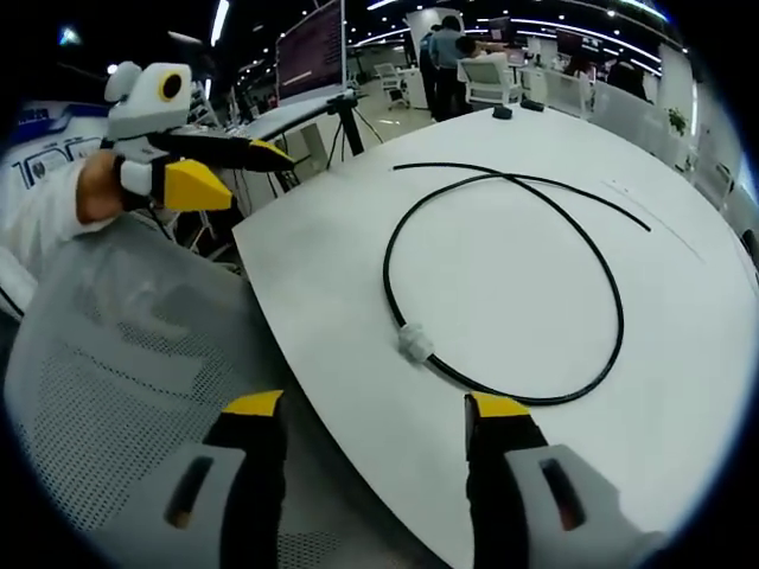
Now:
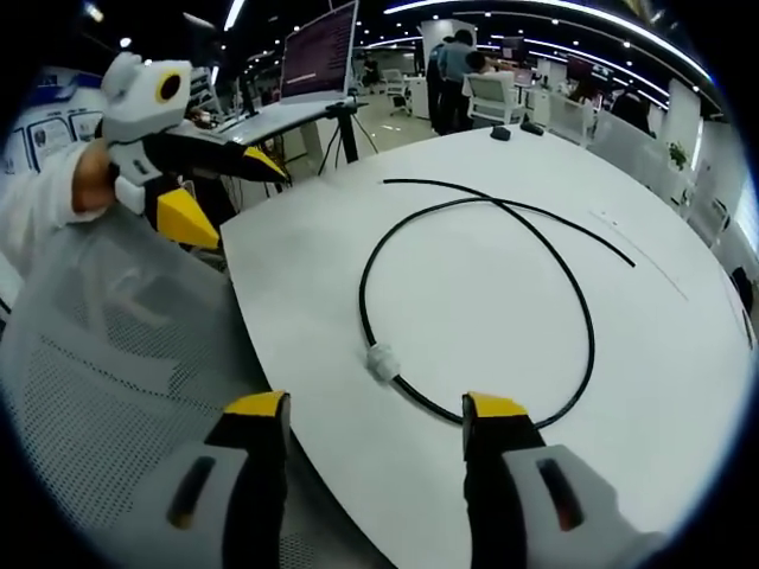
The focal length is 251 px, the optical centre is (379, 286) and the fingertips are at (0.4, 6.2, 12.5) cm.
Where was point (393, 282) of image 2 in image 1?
[416, 262]
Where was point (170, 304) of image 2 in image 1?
[189, 309]
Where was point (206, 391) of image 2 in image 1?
[231, 391]
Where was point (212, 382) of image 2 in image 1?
[236, 381]
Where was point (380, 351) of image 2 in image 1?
[410, 331]
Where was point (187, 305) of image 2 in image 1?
[206, 309]
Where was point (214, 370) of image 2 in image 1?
[237, 369]
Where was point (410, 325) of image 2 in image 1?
[439, 302]
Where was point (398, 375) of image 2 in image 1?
[432, 354]
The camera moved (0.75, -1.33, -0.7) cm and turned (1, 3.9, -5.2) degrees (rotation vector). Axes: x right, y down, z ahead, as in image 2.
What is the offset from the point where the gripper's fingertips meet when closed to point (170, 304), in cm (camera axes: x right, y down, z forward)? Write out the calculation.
Same point in image 1: (189, 309)
Lens distortion: too large to triangulate
Depth by eye ~ 19.0 cm
Right of the camera ~ -21.5 cm
Down from the camera ~ 1.8 cm
From the fingertips = (right, down, depth) - fingertips = (-21.5, 1.8, 19.0) - (0.4, 6.2, 12.5) = (-21.9, -4.4, 6.5) cm
Between the fingers? no
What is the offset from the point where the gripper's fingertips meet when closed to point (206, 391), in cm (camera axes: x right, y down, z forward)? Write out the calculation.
Same point in image 1: (231, 391)
Lens distortion: too large to triangulate
Depth by eye ~ 16.8 cm
Right of the camera ~ -15.3 cm
Down from the camera ~ 9.3 cm
From the fingertips = (right, down, depth) - fingertips = (-15.3, 9.3, 16.8) - (0.4, 6.2, 12.5) = (-15.7, 3.1, 4.3) cm
Between the fingers? no
